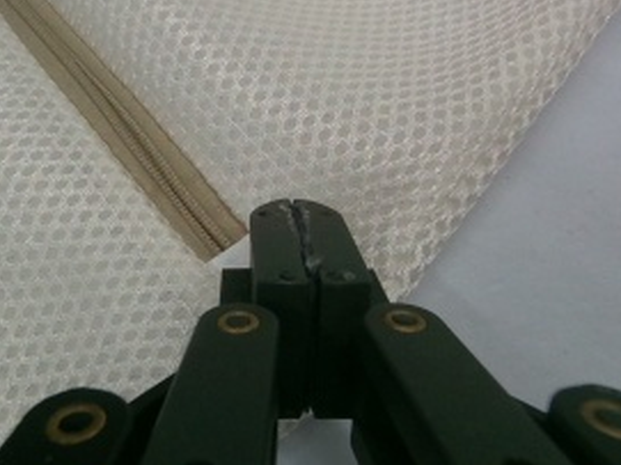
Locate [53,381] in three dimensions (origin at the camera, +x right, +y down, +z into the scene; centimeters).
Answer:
(-4.5, 2.6, 8.3)

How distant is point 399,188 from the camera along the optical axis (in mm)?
97

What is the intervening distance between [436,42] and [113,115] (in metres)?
0.077

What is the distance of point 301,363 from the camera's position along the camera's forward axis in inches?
2.96

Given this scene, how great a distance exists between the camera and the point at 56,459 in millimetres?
48

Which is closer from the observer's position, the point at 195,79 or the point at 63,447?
the point at 63,447

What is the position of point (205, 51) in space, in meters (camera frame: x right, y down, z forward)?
(-0.023, -0.039, 0.106)

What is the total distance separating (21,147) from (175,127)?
0.032 m

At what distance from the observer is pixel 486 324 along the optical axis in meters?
0.108

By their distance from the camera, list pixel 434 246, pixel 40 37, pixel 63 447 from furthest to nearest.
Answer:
pixel 40 37 > pixel 434 246 > pixel 63 447

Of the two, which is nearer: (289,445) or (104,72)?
(289,445)

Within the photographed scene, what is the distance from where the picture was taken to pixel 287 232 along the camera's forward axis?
8.6 centimetres

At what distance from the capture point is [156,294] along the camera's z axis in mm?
88

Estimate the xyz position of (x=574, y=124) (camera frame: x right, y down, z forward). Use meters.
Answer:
(0.064, -0.027, 0.129)

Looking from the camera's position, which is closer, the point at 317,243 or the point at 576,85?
the point at 317,243

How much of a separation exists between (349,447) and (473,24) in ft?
0.319

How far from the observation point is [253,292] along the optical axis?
7.5cm

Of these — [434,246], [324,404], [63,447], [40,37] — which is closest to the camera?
[63,447]

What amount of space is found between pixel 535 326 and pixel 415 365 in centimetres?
5.6

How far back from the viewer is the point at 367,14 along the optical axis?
0.127 m

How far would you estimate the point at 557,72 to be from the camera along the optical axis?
0.110 meters

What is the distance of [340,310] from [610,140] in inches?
3.62

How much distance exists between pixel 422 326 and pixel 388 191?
0.034 meters
